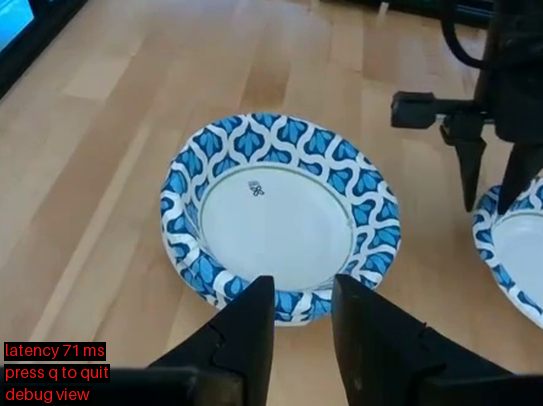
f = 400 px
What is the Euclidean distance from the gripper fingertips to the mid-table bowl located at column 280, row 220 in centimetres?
24.3 centimeters.
